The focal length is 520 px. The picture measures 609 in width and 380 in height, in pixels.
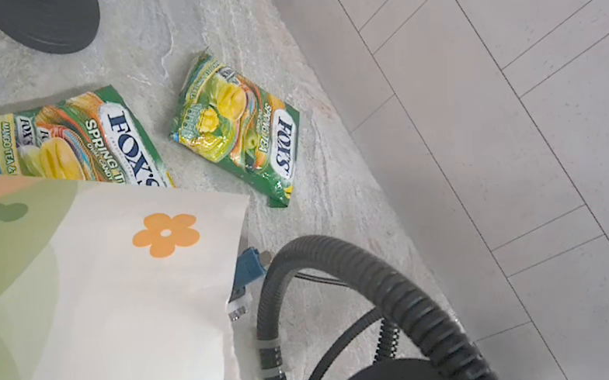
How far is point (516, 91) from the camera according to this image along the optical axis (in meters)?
0.66

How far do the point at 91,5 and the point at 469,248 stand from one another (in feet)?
1.78

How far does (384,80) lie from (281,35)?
6.00 inches

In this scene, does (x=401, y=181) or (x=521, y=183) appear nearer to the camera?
(x=521, y=183)

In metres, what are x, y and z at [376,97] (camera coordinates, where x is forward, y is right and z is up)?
(0.759, 0.092, 0.117)

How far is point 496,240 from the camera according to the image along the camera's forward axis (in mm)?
709

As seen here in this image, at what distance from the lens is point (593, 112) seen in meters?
0.62

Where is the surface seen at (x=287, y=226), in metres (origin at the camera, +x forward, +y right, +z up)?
(0.554, -0.023, -0.039)

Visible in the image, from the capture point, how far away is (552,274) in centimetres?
68.1

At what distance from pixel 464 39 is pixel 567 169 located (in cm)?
18.7

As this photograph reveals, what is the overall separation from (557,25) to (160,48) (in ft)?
1.41

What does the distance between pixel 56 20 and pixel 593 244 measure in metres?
0.62

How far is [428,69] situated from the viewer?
711mm

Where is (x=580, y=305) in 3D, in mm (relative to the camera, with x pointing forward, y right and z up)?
(670, 327, -135)

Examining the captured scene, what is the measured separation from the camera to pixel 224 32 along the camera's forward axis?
63.5 centimetres

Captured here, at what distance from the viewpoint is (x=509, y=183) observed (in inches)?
26.96

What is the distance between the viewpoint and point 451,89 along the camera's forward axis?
0.70m

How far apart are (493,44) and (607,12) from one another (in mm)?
110

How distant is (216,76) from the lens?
1.899 ft
